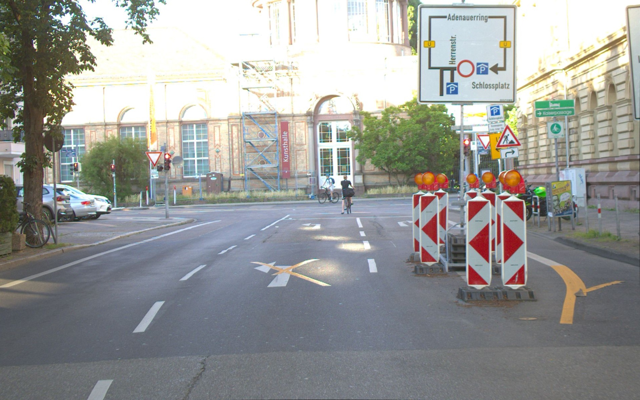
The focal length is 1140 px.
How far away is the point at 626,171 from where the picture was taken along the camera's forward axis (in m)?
39.9

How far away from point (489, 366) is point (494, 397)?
120 centimetres

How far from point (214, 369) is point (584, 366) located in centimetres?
294

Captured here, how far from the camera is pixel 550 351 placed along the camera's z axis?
9.85 meters

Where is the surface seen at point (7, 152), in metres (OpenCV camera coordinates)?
(-13.83, -1.93, 50.95)

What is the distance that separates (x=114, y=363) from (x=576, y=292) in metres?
6.99

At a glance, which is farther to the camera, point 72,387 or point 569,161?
point 569,161

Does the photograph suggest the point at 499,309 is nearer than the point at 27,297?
Yes

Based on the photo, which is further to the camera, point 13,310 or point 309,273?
point 309,273

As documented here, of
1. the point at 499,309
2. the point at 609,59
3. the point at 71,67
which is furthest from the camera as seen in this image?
the point at 609,59

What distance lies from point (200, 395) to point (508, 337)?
12.1ft

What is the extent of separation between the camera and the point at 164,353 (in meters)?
10.1

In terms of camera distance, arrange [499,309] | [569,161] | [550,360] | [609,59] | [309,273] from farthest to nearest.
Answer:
[569,161] → [609,59] → [309,273] → [499,309] → [550,360]

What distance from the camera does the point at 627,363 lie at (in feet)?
30.3

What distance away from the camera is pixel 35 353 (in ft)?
34.2

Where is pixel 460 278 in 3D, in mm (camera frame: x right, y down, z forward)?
(2075, 1197, 16596)

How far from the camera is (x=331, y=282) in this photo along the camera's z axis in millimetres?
16352

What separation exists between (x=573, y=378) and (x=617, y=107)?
3296 centimetres

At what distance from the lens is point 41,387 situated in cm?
862

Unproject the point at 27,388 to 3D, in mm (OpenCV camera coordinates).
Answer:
(-2173, 1433, 8560)

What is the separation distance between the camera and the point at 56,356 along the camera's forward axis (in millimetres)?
10232

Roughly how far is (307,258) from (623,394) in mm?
13581

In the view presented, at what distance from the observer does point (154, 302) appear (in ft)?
47.8
